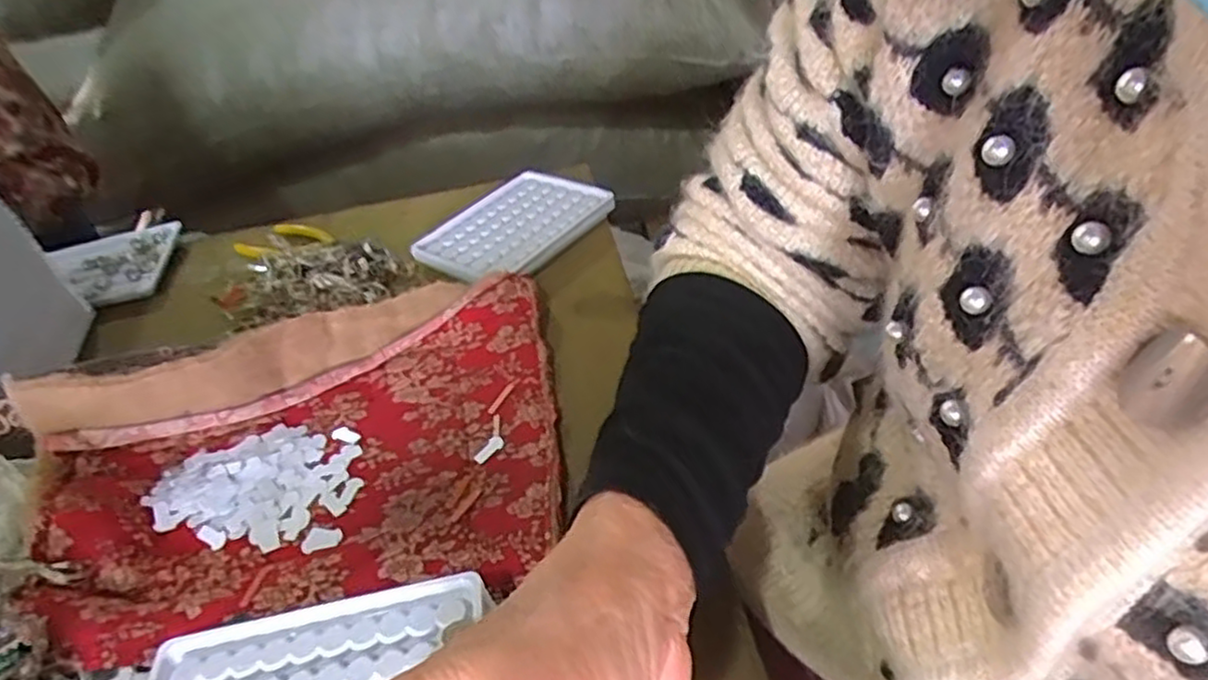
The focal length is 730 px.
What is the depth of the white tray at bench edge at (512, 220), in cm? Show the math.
Edge pixels: (410, 251), (613, 196)
True size ~ 16.4 cm
Apparent size = sqrt((613 - 410)**2 + (251 - 196)**2) = 210 px
Distance from the camera = focal length * true size / apparent size = 730 * 16.4 / 210 = 57.0 cm
